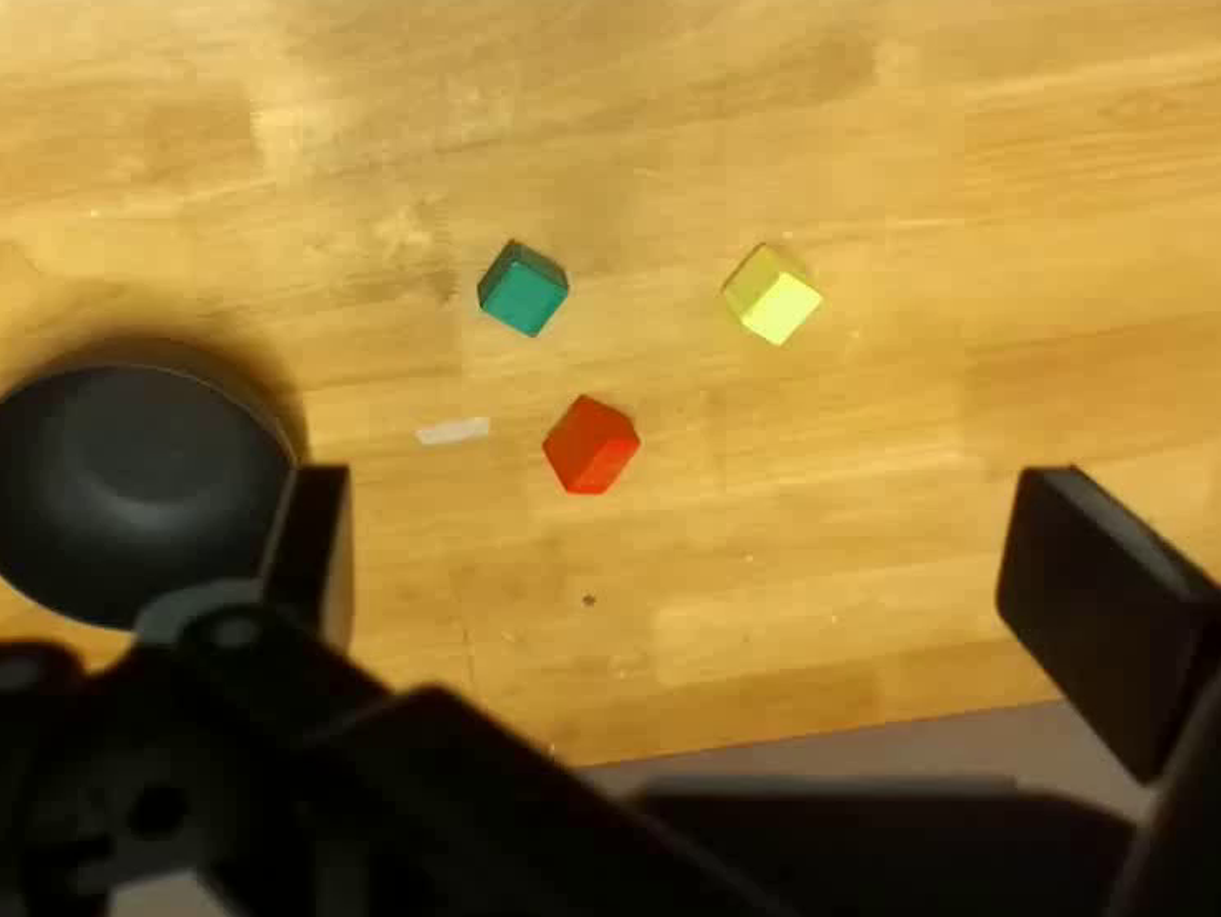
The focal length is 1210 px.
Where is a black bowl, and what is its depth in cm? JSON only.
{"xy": [126, 460], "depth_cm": 67.0}
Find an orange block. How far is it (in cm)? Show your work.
Pixel: (589, 444)
Opposite edges: (560, 483), (617, 411)
Size in the image = √((617 - 560)² + (483 - 411)²) = 92 px
True size ≈ 5.0 cm
Depth = focal length × true size / size in the image = 1210 × 5.0 / 92 = 65.8 cm
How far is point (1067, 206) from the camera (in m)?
0.620
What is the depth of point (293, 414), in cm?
65.8
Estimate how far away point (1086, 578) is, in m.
0.141
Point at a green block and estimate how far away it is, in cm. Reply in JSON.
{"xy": [523, 287], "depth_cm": 60.7}
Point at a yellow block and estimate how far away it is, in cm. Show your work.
Pixel: (773, 298)
Opposite edges: (739, 265), (802, 324)
Size in the image = √((802 - 739)² + (324 - 265)²) = 86 px
True size ≈ 4.4 cm
Depth = focal length × true size / size in the image = 1210 × 4.4 / 86 = 61.9 cm
